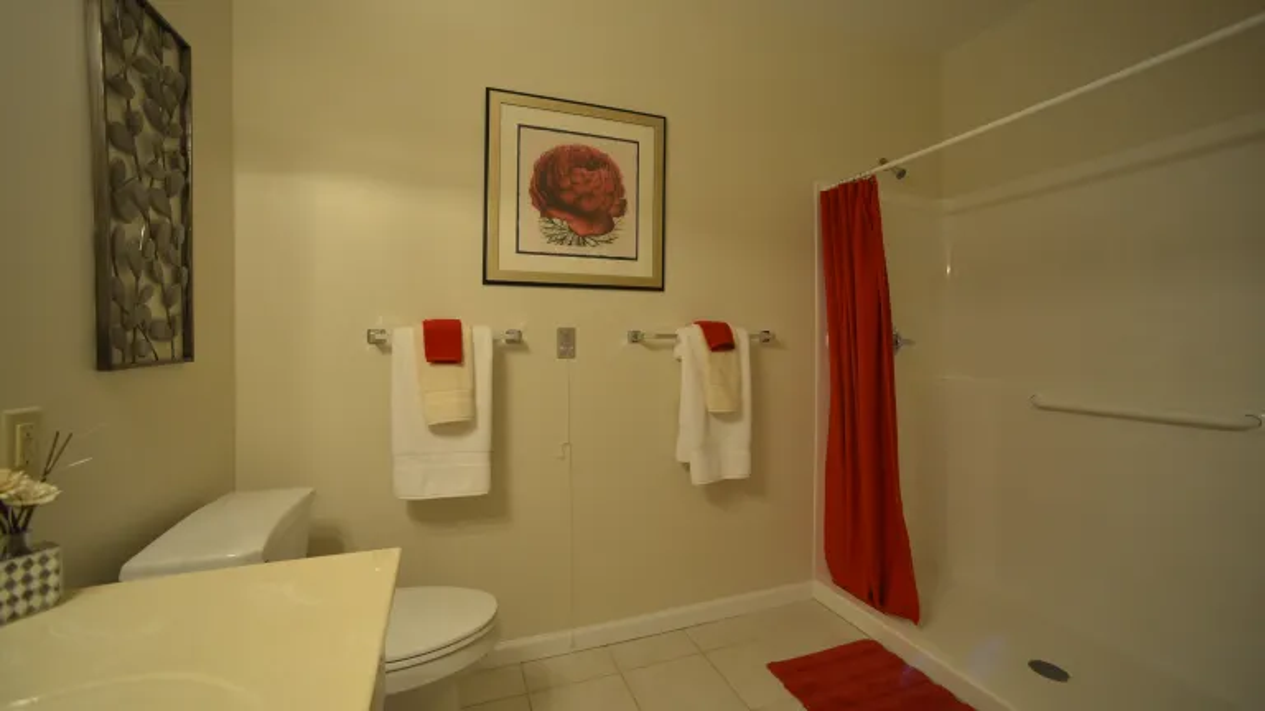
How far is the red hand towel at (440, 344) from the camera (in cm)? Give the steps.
Opposite edges: (442, 318), (442, 364)
Physical size ≈ 14.4 cm
Apparent size = 364 - 318 = 46 px
Focal length ≈ 460 px
Distance = focal length · physical size / apparent size = 460 · 14.4 / 46 = 144.0 cm
